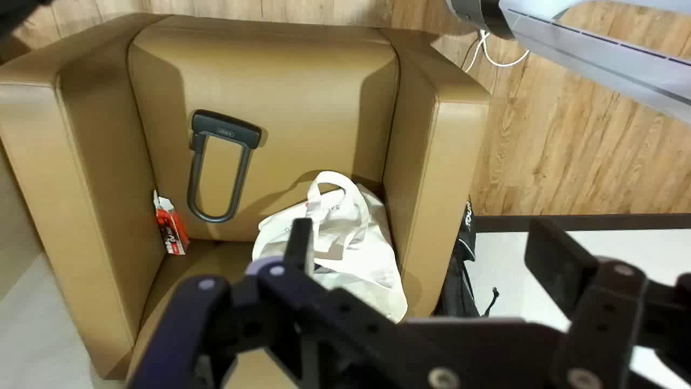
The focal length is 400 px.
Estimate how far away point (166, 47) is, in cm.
78.3
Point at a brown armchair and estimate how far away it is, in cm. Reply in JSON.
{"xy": [365, 108], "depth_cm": 87.0}
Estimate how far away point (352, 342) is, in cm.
8.1
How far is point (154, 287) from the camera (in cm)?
93.5
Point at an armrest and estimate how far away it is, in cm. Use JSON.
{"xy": [442, 104], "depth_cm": 64.7}
